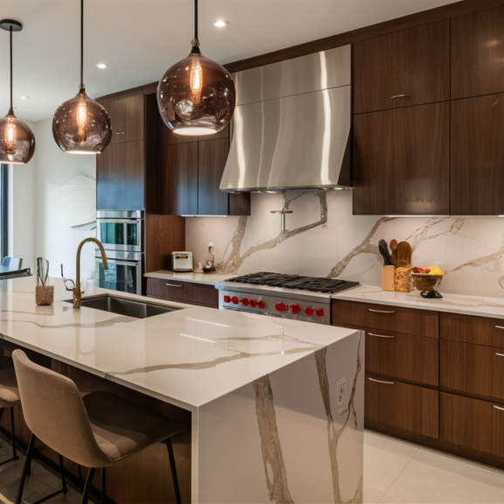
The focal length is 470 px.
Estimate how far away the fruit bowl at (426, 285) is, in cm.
295.3
